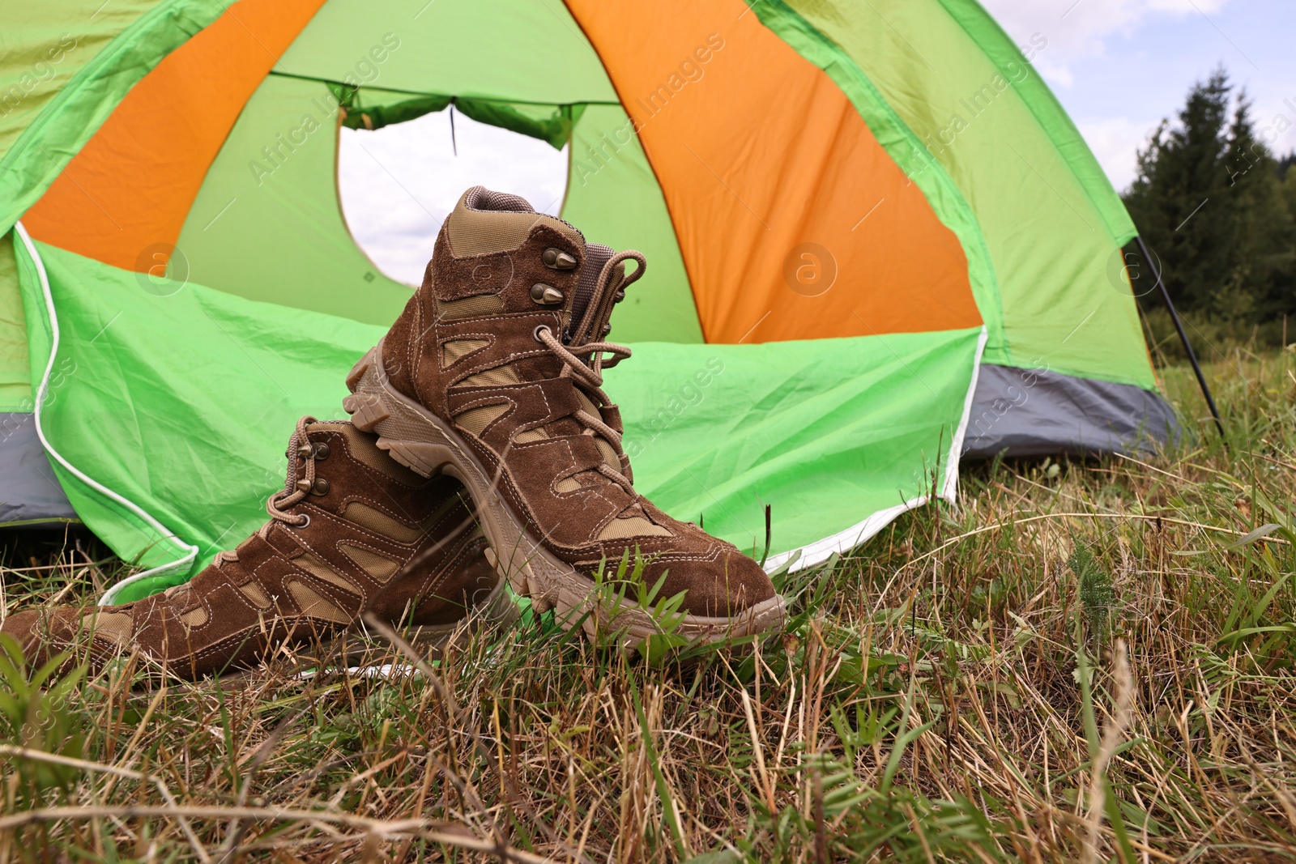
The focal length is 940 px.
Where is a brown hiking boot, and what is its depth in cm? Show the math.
Location: (544, 423)
Edge pixels: (436, 245), (688, 637)
Size in pixels = √((688 - 436)² + (637 - 245)²) = 466 px
Physical size ≈ 27.2 cm
Distance from the camera = focal length × physical size / size in pixels = 940 × 27.2 / 466 = 54.9 cm
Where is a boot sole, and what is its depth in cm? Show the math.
Location: (513, 533)
Edge pixels: (347, 385), (716, 641)
Size in pixels = √((716 - 347)² + (641 - 385)²) = 449 px
Physical size ≈ 25.8 cm
Distance from the camera = focal length × physical size / size in pixels = 940 × 25.8 / 449 = 54.0 cm
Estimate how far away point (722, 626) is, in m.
0.474
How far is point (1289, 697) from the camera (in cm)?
44.7
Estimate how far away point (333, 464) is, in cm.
56.6
